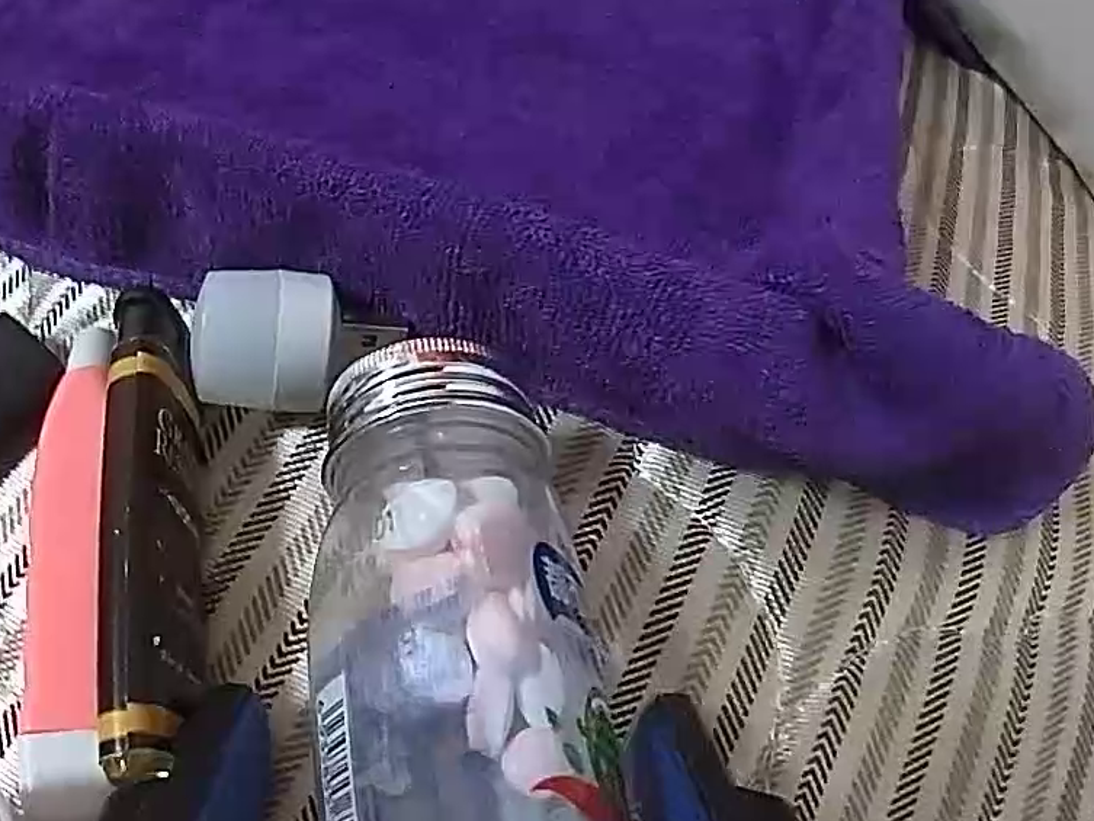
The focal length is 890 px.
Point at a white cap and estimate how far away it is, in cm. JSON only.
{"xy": [269, 340], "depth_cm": 13.7}
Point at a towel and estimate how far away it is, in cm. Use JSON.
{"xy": [378, 50], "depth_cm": 20.1}
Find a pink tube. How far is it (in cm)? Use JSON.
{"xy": [69, 558], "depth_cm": 12.3}
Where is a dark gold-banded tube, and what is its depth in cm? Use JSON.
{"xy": [156, 544], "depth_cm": 12.0}
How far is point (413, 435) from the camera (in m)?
0.120
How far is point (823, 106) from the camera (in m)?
0.160
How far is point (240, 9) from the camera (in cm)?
21.2
